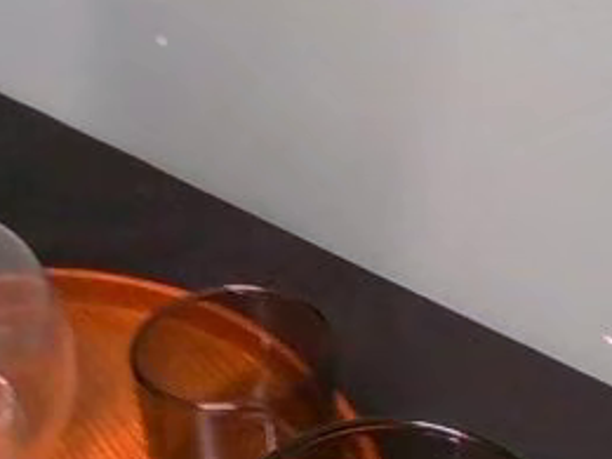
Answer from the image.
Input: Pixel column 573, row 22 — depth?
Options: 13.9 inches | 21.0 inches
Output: 13.9 inches
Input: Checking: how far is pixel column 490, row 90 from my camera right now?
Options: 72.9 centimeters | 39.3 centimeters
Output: 39.3 centimeters
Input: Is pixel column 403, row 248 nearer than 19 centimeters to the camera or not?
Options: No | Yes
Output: No
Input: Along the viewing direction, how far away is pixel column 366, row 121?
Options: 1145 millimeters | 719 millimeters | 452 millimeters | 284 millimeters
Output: 452 millimeters
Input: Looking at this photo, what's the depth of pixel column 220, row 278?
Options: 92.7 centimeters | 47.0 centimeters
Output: 47.0 centimeters
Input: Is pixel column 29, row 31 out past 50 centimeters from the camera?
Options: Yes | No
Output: Yes
